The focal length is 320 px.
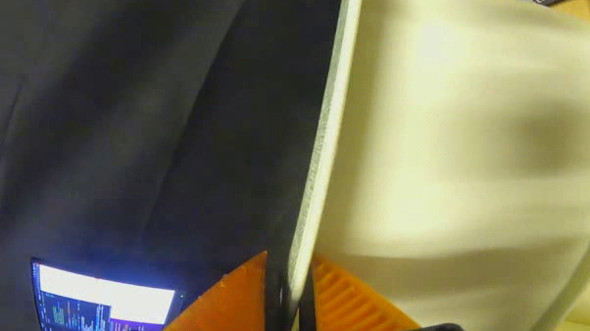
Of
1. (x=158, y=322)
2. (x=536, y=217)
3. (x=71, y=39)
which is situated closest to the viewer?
(x=536, y=217)

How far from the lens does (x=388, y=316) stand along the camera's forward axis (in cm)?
9.0

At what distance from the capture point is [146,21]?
0.60 meters

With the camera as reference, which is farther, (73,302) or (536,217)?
(73,302)

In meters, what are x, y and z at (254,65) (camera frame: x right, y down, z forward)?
(-0.098, -0.274, 0.730)

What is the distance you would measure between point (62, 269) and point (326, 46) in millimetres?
906

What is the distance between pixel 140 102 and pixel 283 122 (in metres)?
0.35

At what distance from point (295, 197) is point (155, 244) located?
0.39 m

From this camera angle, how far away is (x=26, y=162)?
57.3cm

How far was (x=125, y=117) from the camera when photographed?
2.123ft

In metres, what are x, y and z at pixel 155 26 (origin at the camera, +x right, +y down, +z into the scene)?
(-0.321, -0.352, 0.618)

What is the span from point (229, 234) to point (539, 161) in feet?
2.43

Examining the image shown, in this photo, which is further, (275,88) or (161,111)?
(275,88)

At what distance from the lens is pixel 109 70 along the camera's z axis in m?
0.60

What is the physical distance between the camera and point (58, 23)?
52.0 centimetres

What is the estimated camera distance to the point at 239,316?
0.300 feet

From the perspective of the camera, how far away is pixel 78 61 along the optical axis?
569mm

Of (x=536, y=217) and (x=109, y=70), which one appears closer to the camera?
(x=536, y=217)

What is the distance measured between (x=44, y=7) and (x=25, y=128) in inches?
13.18

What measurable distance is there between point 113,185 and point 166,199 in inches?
5.25

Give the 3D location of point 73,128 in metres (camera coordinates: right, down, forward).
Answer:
(-0.504, -0.078, 0.603)

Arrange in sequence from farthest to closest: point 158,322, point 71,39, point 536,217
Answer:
point 158,322 → point 71,39 → point 536,217

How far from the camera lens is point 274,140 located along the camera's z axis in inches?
31.06
